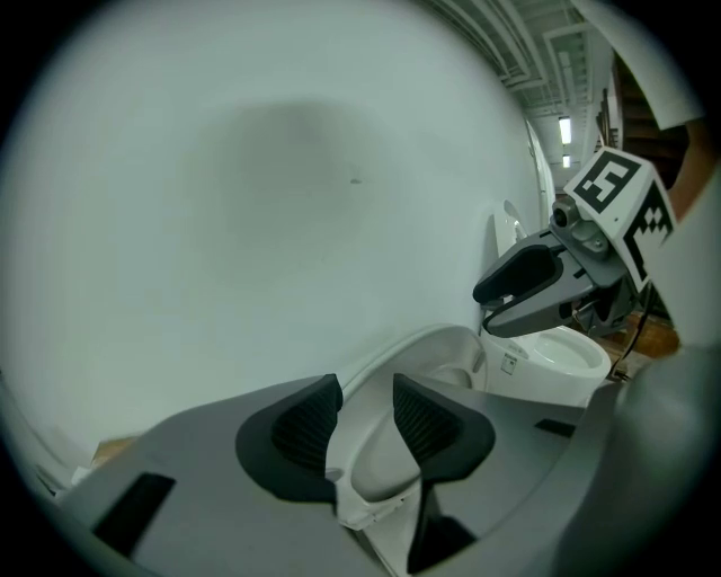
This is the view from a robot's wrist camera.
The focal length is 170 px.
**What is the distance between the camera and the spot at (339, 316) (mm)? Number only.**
369

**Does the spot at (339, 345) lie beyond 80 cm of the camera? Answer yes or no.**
No.

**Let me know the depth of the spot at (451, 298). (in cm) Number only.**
58.3

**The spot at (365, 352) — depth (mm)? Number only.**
425

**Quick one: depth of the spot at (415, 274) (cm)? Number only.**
46.3

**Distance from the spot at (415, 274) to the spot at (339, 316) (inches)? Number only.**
9.4

